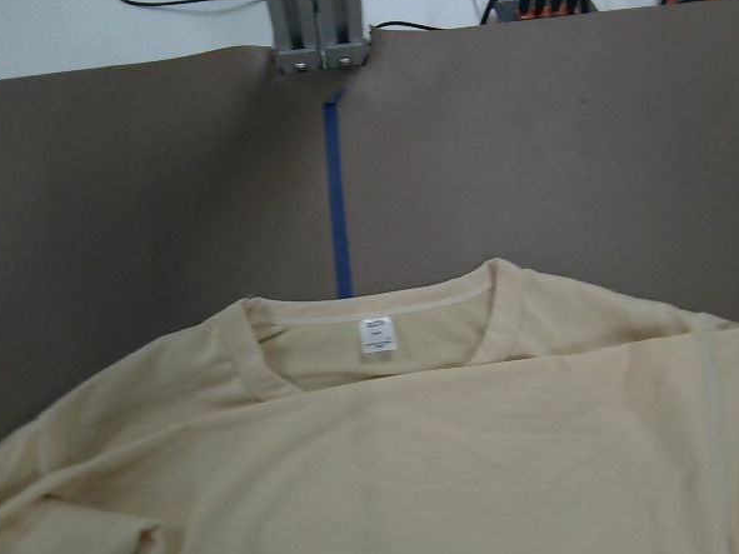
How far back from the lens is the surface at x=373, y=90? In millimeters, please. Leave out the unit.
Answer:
430
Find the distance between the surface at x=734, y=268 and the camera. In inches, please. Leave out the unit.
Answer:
14.6
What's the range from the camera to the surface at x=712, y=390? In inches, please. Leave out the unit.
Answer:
13.6
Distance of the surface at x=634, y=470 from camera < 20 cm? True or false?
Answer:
false
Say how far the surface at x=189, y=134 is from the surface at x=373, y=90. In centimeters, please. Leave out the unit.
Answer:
13.8
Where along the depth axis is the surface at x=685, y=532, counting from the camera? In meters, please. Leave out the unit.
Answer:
0.320
